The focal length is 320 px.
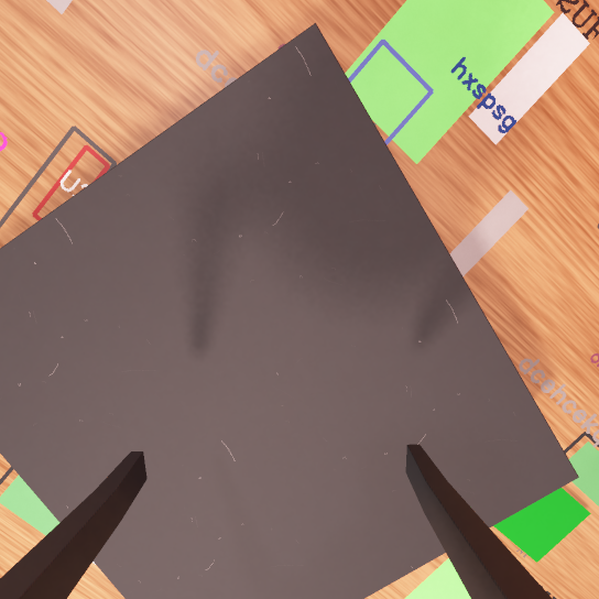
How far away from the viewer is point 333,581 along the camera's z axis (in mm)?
172

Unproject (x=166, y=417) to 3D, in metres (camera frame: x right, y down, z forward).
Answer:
(-0.065, 0.058, 0.158)

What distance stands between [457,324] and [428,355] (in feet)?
0.065

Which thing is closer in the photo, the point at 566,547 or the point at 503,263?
the point at 503,263

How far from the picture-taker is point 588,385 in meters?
0.217

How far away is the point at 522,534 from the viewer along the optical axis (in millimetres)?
227

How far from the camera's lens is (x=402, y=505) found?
16.6 centimetres

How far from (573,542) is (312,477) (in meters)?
0.221

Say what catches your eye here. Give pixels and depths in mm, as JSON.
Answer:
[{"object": "box", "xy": [258, 355], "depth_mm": 154}, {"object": "tile", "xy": [543, 523], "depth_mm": 226}]

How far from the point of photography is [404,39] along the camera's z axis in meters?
0.186

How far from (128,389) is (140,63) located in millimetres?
182

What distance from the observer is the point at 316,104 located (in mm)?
139

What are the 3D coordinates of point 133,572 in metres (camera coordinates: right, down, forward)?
(-0.087, 0.143, 0.170)

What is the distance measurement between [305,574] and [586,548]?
21.7cm

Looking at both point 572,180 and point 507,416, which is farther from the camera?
point 572,180

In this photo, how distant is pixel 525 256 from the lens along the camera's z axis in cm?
20.4

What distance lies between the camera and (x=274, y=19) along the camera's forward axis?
18.4cm

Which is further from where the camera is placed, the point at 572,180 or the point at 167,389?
the point at 572,180
